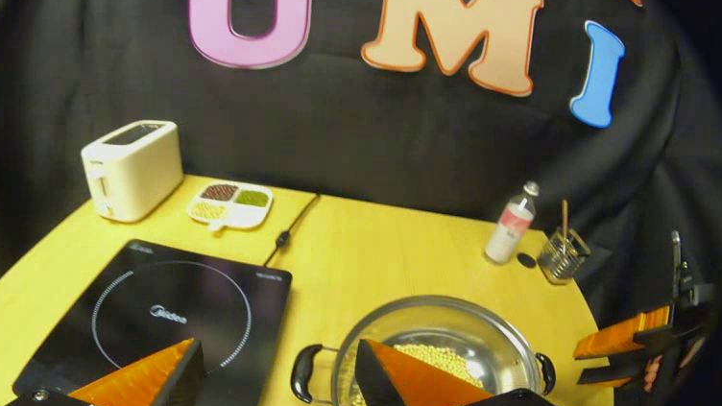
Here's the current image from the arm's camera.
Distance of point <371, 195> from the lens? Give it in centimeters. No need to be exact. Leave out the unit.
69

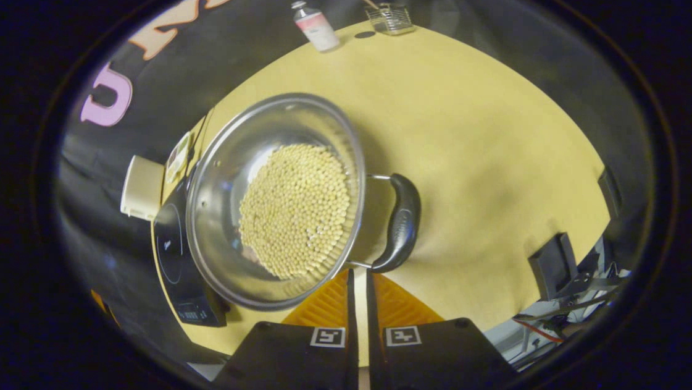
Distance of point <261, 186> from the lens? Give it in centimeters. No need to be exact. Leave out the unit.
28

